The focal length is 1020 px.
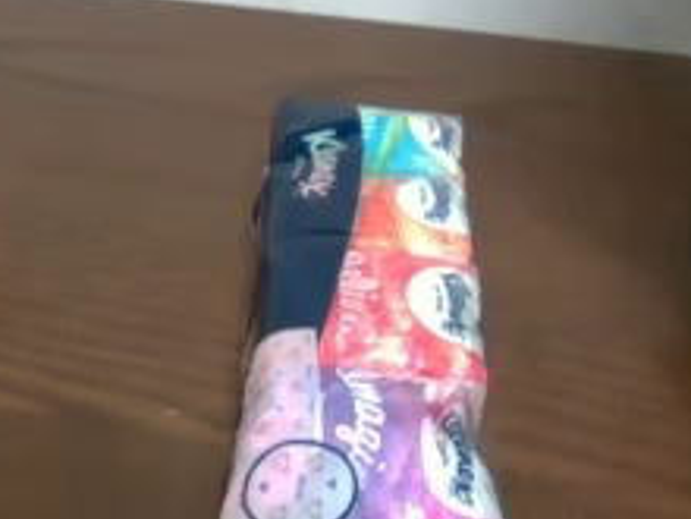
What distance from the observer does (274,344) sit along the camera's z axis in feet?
0.916

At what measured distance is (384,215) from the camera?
332 mm

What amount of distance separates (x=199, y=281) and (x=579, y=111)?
0.823 ft

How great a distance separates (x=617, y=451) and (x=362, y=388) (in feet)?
0.411

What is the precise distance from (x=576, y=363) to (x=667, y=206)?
13.2 cm

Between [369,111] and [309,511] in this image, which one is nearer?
[309,511]

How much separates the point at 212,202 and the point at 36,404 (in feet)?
0.462

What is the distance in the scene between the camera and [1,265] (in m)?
0.385

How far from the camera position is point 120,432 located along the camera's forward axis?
0.325 metres

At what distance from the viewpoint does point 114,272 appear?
1.285 feet

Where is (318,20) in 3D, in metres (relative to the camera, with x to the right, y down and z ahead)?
(-0.018, -0.142, 0.616)

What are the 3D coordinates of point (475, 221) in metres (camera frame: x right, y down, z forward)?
(0.054, -0.016, 0.457)

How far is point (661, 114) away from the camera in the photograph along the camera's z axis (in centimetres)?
56.2

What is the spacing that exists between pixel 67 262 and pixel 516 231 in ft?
0.627

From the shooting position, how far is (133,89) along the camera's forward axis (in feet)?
1.692

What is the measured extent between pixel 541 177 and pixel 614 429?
16.2 cm

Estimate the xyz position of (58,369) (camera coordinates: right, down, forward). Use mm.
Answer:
(-100, 38, 344)

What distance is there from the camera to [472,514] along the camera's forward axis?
242 mm

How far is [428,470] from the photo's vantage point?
0.807 ft
